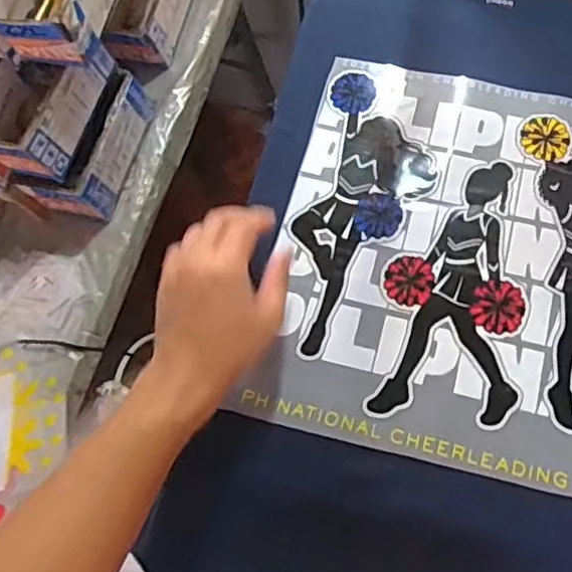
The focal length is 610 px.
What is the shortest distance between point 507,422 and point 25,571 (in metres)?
0.322

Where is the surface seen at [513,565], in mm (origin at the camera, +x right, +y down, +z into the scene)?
(166, 197, 460)

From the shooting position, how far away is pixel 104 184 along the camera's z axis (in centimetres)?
70.2

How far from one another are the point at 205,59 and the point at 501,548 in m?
0.650

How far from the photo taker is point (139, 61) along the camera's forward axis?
802mm

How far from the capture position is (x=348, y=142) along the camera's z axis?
22.29 inches

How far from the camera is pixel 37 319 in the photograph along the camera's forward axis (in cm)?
73.0

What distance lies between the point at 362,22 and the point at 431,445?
0.407m

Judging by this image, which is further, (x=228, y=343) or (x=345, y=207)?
(x=345, y=207)

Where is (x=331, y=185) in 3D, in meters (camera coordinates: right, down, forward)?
(0.043, -0.095, 0.559)

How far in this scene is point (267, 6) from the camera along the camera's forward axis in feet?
3.825

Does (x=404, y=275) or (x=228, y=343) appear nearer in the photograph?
(x=228, y=343)

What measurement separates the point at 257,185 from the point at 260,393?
18.4cm

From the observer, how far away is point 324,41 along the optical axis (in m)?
0.594

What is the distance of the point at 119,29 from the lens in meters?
0.789

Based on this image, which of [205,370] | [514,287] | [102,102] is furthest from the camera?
[102,102]

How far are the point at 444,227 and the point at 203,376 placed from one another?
0.774 feet

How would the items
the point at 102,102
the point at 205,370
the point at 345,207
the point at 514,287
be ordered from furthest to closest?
the point at 102,102, the point at 345,207, the point at 514,287, the point at 205,370

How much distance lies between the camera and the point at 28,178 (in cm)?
68.5

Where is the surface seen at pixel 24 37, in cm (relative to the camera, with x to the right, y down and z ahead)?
(-23.6, -23.1, 57.7)

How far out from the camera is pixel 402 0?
23.31 inches

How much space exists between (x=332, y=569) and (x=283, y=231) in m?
0.260

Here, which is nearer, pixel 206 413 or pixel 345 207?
pixel 206 413
